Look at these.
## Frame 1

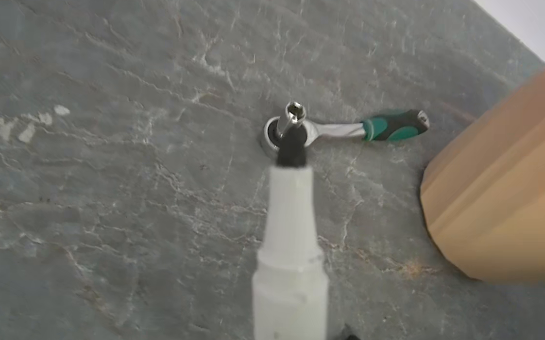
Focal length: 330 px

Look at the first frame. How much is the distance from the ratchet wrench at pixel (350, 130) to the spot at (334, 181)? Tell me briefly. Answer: About 4.0 centimetres.
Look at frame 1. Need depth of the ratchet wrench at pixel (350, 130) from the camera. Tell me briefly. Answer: Roughly 25.6 centimetres.
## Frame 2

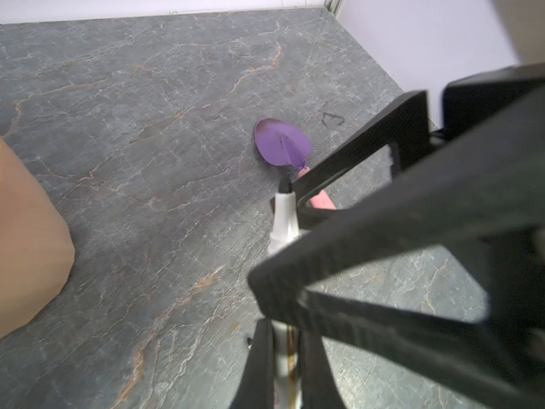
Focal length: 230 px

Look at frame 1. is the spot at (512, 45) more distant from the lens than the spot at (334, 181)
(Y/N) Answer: Y.
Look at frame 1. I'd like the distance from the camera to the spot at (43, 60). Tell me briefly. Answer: Approximately 20.5 centimetres.
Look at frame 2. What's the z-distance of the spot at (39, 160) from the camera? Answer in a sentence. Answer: Its depth is about 25.0 centimetres.
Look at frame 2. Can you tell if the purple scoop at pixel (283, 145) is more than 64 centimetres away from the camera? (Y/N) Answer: N.
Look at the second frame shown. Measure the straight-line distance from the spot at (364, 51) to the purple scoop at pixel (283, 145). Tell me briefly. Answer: About 38.6 centimetres apart.
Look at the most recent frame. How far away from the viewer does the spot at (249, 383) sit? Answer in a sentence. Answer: The depth is 6.8 centimetres.
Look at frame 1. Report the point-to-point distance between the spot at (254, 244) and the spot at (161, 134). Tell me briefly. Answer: approx 8.9 centimetres
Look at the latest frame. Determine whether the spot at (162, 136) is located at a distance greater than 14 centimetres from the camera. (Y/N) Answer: Y.
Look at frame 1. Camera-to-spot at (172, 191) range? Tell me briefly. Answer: Looks like 20.2 centimetres.
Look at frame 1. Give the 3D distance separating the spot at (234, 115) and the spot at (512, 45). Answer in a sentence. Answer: That's roughly 39.5 centimetres.
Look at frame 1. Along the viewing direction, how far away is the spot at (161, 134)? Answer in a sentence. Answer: The spot at (161, 134) sits about 21.3 centimetres away.
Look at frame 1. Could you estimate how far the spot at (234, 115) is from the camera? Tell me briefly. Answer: About 23.8 centimetres.
